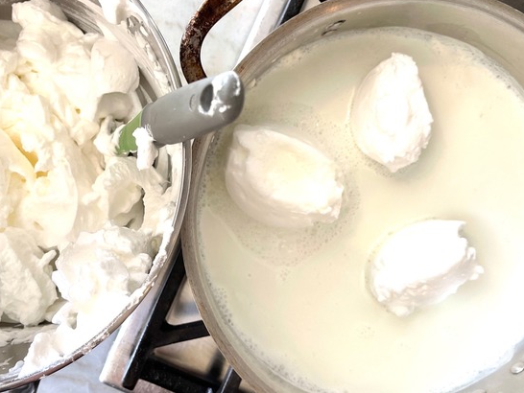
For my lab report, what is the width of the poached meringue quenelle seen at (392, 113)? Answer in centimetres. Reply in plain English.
My estimate is 5.8 centimeters.
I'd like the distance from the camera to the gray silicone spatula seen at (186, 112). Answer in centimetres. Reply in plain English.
Somewhere near 41.2 centimeters.
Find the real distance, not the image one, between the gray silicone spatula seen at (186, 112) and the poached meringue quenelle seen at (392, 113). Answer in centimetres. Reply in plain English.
The distance is about 20.5 centimeters.
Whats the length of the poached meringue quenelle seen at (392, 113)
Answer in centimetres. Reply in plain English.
I make the poached meringue quenelle seen at (392, 113) about 8.5 centimeters.
